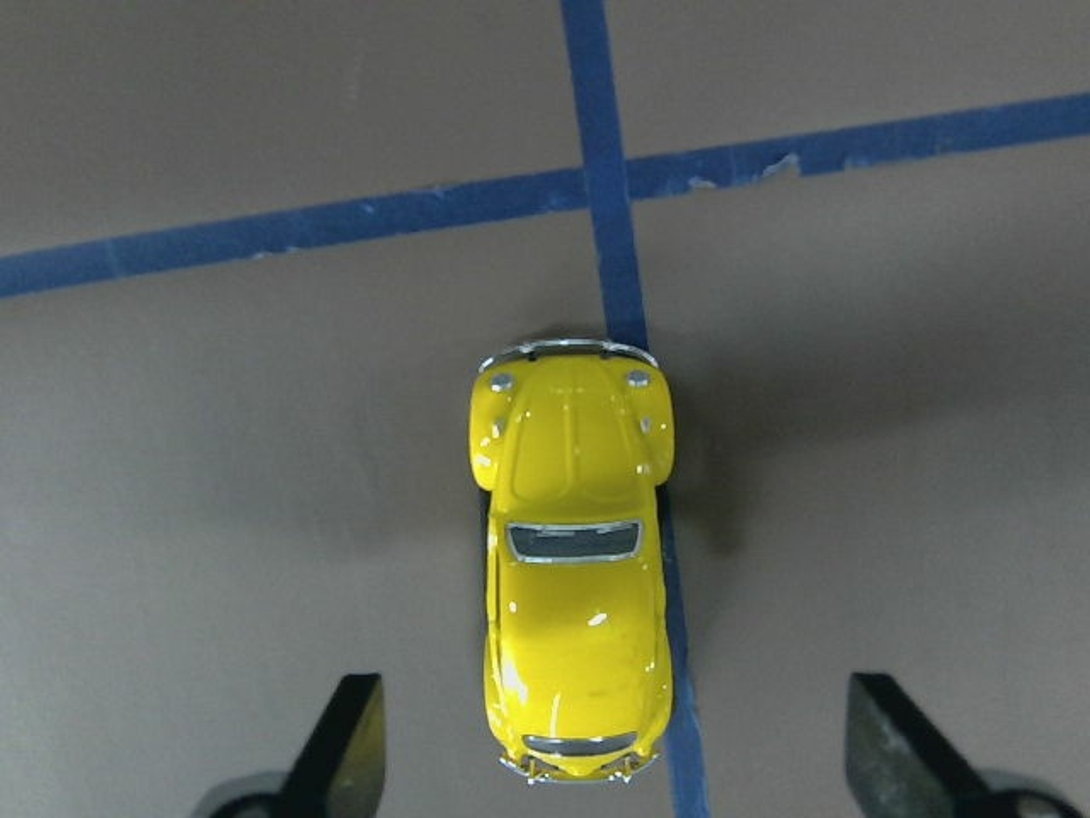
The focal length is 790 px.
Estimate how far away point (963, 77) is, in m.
0.178
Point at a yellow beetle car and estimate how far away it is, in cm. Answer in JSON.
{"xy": [569, 416], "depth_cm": 16.1}
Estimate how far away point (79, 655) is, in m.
0.200
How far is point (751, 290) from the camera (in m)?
0.186
